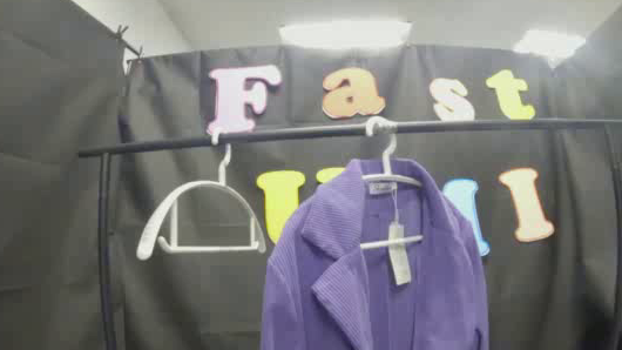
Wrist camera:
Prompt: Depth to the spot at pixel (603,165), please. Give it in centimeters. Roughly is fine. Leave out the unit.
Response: 105

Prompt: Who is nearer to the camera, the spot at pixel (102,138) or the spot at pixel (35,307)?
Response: spot at pixel (35,307)

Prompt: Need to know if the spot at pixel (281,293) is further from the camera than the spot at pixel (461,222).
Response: no

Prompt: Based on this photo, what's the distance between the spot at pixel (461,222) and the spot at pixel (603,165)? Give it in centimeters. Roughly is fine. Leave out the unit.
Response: 95

